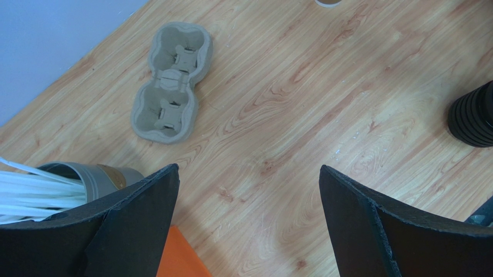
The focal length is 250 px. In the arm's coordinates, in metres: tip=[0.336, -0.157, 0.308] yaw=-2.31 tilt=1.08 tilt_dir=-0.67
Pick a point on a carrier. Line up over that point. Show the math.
Carrier: at (171, 84)
Spot straight below the gripper: (273, 185)
Error right in the image ≈ -0.164 m
Error up in the image ≈ 0.166 m
Image right, in the arm's axes = (cos(yaw), sin(yaw)) = (cos(-2.31), sin(-2.31)) = (-0.674, -0.739)
Image up, in the arm's axes = (-sin(yaw), cos(yaw)) = (0.739, -0.674)
Move = error right · image right + error up · image up = -0.164 · (-0.674, -0.739) + 0.166 · (0.739, -0.674) = (0.233, 0.009) m
Goal = tip + move = (0.336, -0.157) + (0.233, 0.009) = (0.569, -0.148) m
Length of the move = √(0.233² + 0.009²) = 0.233 m
Lined up to begin with (within 0.02 m)? 0.233 ≥ 0.02, so no
